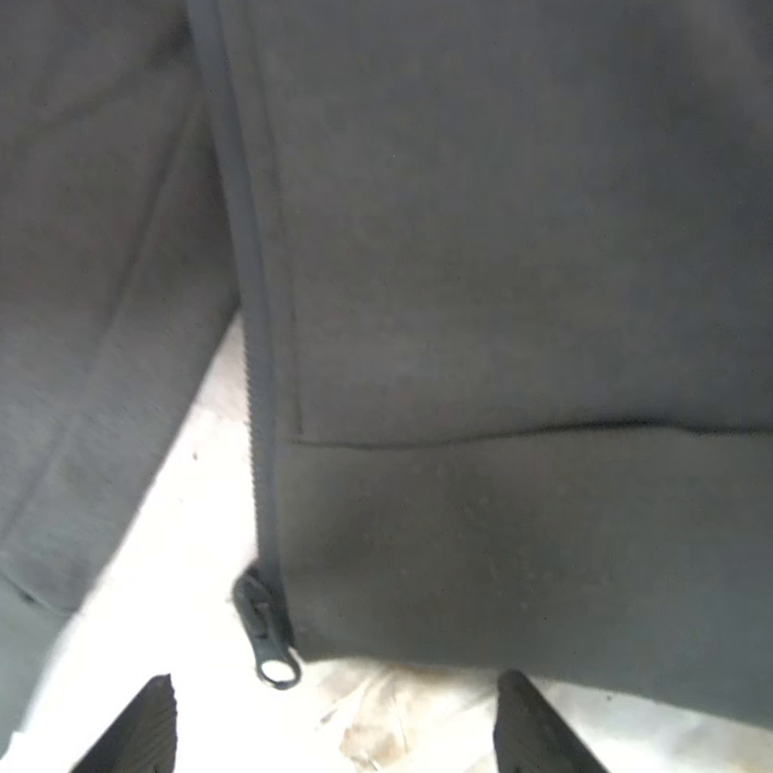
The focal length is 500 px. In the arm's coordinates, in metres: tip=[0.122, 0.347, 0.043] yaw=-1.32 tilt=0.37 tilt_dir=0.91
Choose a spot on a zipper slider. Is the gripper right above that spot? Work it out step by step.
Zipper slider: at (261, 616)
Going straight down, the gripper lands at: (349, 637)
Error right in the picture: about -0.023 m
Error up in the picture: about -0.001 m
Picture right, in the arm's axes = (cos(yaw), sin(yaw)) = (cos(-1.32), sin(-1.32)) = (0.248, -0.969)
Picture up, in the arm's axes = (-sin(yaw), cos(yaw)) = (0.969, 0.248)
Move = error right * picture right + error up * picture up = -0.023 * (0.248, -0.969) + (-0.001) * (0.969, 0.248) = (-0.007, 0.022) m
New position = tip + move = (0.122, 0.347) + (-0.007, 0.022) = (0.115, 0.369) m
Distance to move = sqrt((-0.007)^2 + 0.022^2) = 0.023 m
Lined up (within 0.02 m)? 0.023 >= 0.02, so no
